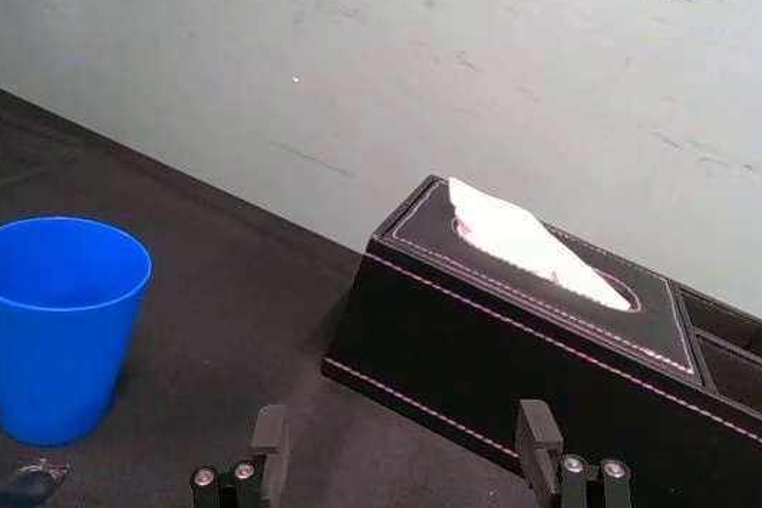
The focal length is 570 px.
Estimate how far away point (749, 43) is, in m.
0.52
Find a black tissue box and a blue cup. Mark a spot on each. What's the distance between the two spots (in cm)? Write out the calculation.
Black tissue box: at (682, 386), depth ≈ 25.4 cm
Blue cup: at (56, 283), depth ≈ 25.3 cm
Offset in the image plane ≈ 28.6 cm
Depth offset = 25.4 − 25.3 = 0.1 cm
Total distance = √(offset in the image plane² + depth offset²) = √(28.6² + 0.1²) = 28.6 cm
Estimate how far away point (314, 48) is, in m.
0.67
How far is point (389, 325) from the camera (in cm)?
29.8
